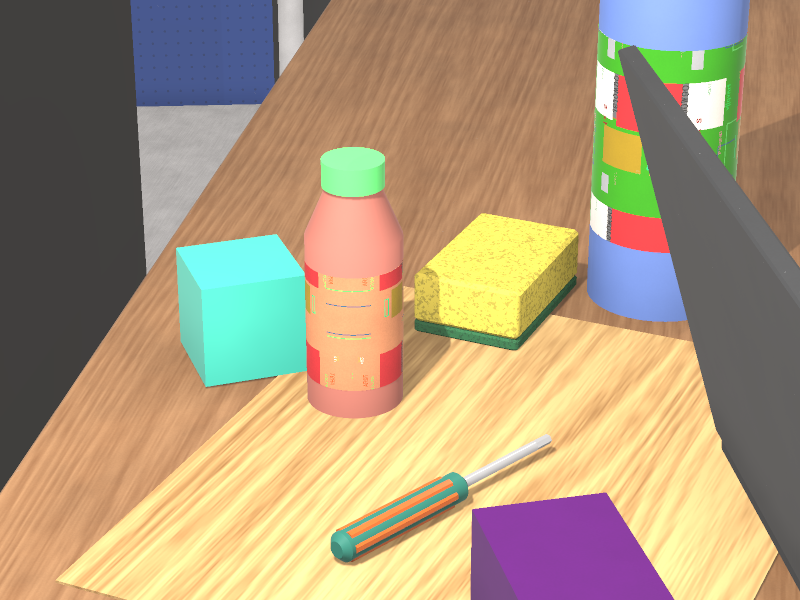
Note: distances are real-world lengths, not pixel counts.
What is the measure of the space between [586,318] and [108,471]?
0.283 metres

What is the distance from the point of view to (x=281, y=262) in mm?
1000

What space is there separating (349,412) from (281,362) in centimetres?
5.7

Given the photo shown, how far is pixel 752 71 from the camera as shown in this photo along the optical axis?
1.427 m

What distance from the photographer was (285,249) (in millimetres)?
1014

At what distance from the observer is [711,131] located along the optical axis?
102.1 centimetres

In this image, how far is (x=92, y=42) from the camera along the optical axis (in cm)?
160.7

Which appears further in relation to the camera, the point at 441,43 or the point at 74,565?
the point at 441,43

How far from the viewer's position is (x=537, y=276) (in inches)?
40.82

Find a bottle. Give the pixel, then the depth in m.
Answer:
(354, 289), 0.935 m

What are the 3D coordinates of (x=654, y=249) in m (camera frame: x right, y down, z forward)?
(0.133, -0.026, 1.046)

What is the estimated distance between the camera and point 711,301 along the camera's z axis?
0.816 m

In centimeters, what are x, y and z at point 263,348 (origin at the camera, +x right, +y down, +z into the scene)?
(-6.8, 2.4, 99.6)

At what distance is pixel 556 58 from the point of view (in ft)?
4.764

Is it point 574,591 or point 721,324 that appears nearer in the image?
point 574,591

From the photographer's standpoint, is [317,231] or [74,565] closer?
[74,565]

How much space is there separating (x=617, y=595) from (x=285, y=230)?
19.07 inches

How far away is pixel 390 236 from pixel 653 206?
169mm

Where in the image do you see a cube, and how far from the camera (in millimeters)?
(242, 309), 983 millimeters
